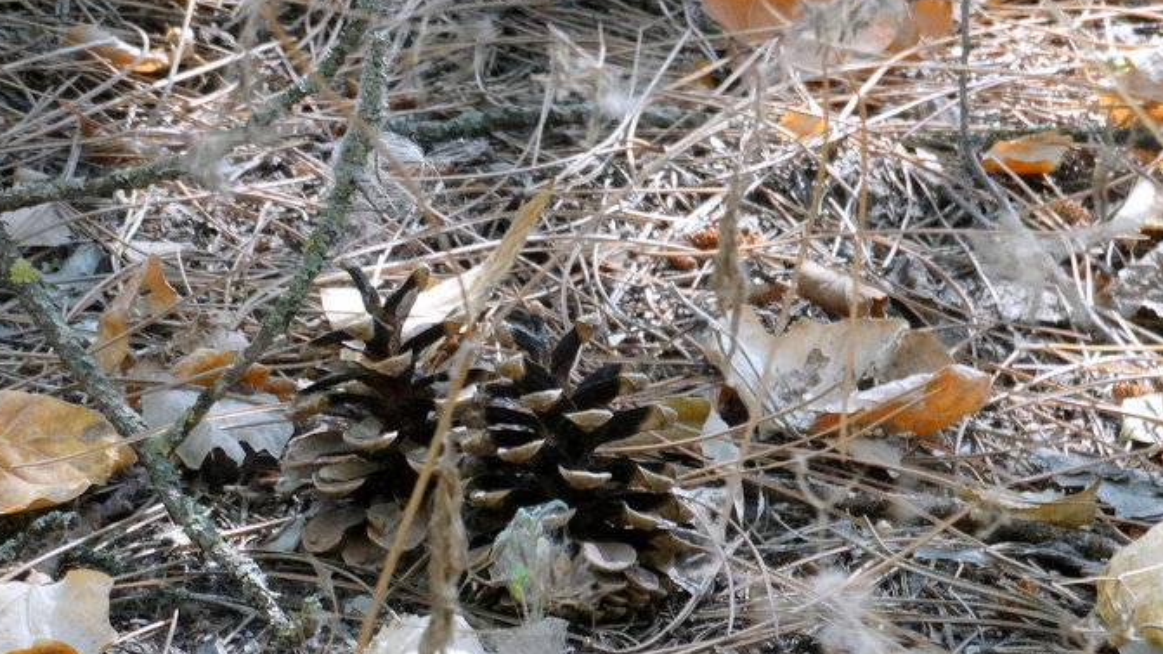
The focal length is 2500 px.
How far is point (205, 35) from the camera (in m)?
0.678
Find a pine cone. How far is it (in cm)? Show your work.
Location: (576, 476)
Endpoints: (517, 320), (621, 613)
Apparent size = sqrt((621 - 517)^2 + (613 - 320)^2) = 311 px
True size ≈ 6.5 cm
Distance = focal length * true size / apparent size = 2500 * 6.5 / 311 = 52.3 cm
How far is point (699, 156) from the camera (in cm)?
64.8
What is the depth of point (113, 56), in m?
0.665
